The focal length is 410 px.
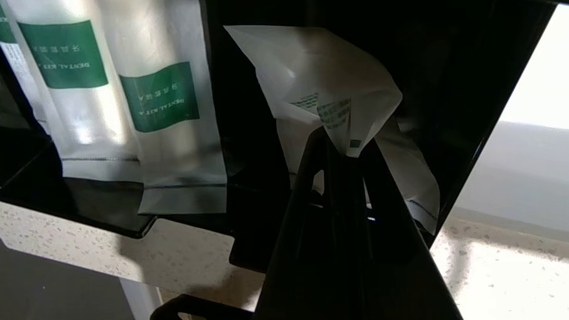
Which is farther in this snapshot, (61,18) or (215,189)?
(215,189)

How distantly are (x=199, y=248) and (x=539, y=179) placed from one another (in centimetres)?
22.3

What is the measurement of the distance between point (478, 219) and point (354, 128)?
145mm

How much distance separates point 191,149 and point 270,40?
0.264 ft

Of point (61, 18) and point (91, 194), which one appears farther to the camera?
point (91, 194)

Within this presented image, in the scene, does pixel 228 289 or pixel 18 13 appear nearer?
pixel 18 13

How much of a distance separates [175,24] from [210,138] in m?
0.058

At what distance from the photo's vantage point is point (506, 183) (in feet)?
0.770

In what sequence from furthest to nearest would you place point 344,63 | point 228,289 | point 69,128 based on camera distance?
point 228,289, point 69,128, point 344,63

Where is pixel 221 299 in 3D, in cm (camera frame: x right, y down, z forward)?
(-4.9, 10.9, 32.5)

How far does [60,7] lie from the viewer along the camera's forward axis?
0.146 m

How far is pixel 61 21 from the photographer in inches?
5.89

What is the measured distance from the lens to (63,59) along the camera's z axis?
0.526ft

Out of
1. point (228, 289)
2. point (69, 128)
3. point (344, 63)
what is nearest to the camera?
point (344, 63)

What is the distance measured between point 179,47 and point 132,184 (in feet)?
0.282

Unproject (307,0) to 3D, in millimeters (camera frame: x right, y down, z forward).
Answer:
(8, -53, 136)

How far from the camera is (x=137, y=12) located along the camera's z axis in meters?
0.143

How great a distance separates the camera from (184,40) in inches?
6.20

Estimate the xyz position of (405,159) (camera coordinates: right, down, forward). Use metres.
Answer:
(0.042, 0.000, 0.138)

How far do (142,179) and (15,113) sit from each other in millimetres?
67

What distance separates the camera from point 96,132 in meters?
0.191

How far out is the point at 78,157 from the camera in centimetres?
20.8

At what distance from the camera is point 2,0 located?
0.149 meters
